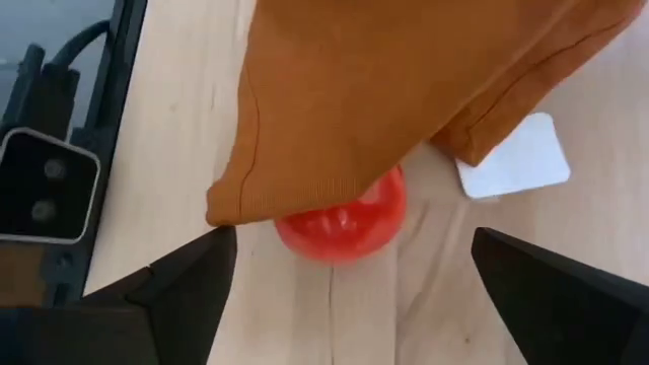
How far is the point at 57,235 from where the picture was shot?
14.0 centimetres

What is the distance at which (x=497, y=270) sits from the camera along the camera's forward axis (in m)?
0.096

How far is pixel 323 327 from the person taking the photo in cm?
14.6

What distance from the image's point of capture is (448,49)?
7.5 centimetres

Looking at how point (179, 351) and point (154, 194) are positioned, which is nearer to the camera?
point (179, 351)

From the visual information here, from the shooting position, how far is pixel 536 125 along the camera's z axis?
15.7 cm

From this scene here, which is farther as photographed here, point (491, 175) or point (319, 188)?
point (491, 175)

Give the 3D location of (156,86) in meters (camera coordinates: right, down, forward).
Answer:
(-0.091, -0.054, 0.181)

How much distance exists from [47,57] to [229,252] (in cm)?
13.6

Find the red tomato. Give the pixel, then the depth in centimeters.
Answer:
(345, 223), 11.2 centimeters

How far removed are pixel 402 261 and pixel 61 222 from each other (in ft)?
0.493

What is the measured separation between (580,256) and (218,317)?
5.98 inches

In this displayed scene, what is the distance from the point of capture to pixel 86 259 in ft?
0.523

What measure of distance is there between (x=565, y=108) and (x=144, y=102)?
21.6 centimetres

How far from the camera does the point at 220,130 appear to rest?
6.76 inches

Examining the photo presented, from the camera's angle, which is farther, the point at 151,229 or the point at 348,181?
the point at 151,229

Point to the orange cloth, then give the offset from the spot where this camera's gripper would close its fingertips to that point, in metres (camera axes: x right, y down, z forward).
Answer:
(407, 82), offset (0.011, -0.044, -0.026)

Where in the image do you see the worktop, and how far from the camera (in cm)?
[183,101], 17.7 cm

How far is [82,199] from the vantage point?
15.1 centimetres

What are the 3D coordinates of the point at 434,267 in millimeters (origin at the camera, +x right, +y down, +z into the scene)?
(51, 37, 148)
